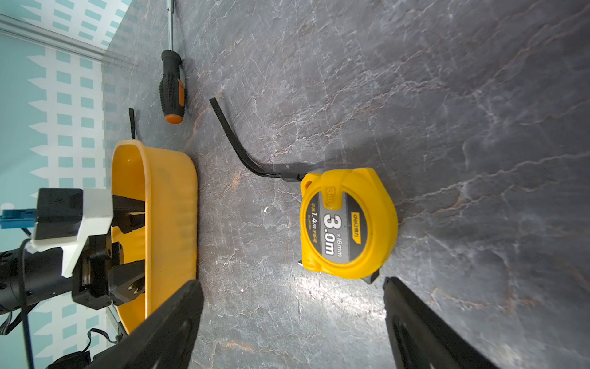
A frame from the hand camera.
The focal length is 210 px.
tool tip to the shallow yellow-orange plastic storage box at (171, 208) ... 20.9 cm
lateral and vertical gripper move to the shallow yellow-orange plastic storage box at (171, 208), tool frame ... left by 14.4 cm, down by 5.2 cm
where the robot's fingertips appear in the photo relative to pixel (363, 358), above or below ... above
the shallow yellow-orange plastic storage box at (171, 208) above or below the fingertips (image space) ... above
